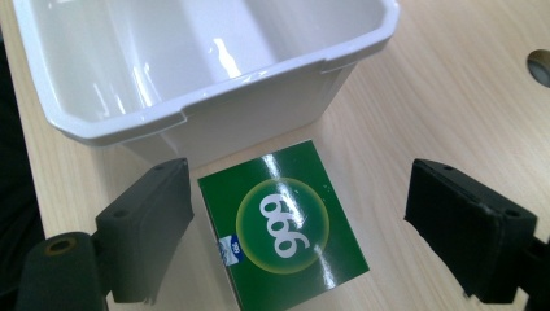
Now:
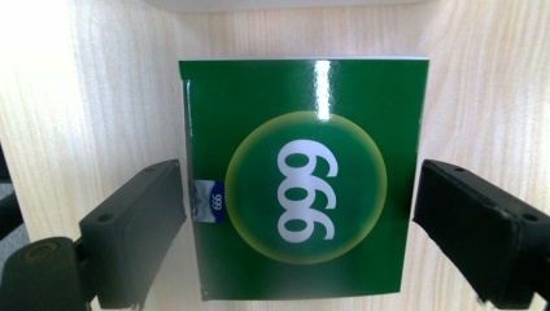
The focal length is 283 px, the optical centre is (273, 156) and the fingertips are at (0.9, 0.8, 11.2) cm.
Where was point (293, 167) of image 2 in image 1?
[270, 211]
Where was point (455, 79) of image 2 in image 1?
[354, 150]
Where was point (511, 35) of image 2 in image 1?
[369, 120]
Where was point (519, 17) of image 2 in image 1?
[367, 111]
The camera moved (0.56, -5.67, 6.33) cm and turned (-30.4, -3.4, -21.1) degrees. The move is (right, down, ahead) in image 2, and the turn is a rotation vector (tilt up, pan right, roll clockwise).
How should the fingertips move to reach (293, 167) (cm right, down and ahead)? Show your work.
Same point in image 1: (270, 211)
Lens distortion: small
With the camera's turn undone = (270, 211) rotated by (30.4, 3.4, 21.1) degrees = (295, 58)
Shift in y = 58 - 167 = -109 px
Pixels from centre = 58 - 156 = -98 px
Depth = (focal length * move down - pixels from centre * move ahead) / shift = (283 * (-5.67) - (-98) * 6.33) / (-109) = (-1604.61 - (-620.34)) / (-109) = -984.27 / (-109) = 9.0 cm
Right of the camera = (x - centre x) * depth / focal length = (293 - 273) * 9.0 / 283 = 0.6 cm
Down from the camera = (y - centre y) * depth / focal length = (167 - 156) * 9.0 / 283 = 0.3 cm
Offset = (right, down, depth) - fingertips = (0.6, 0.3, 9.0) - (0.9, 0.8, 11.2) = (-0.3, -0.5, -2.2) cm
Between the fingers? maybe
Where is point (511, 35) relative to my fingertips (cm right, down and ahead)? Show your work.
Same point in image 1: (369, 120)
Lens distortion: small
With the camera's turn undone = (369, 120) rotated by (30.4, 3.4, 21.1) degrees = (450, -6)
Shift in x = 450 - 511 = -61 px
Pixels from centre = 450 - 273 = 177 px
Depth = (focal length * move right - pixels from centre * move ahead) / shift = (283 * 0.56 - 177 * 6.33) / (-61) = (158.48 - 1120.41) / (-61) = -961.93 / (-61) = 15.8 cm
Right of the camera = (x - centre x) * depth / focal length = (511 - 273) * 15.8 / 283 = 13.3 cm
Down from the camera = (y - centre y) * depth / focal length = (35 - 156) * 15.8 / 283 = -6.8 cm
Offset = (right, down, depth) - fingertips = (13.3, -6.8, 15.8) - (0.9, 0.8, 11.2) = (12.4, -7.6, 4.6) cm
Between the fingers? no
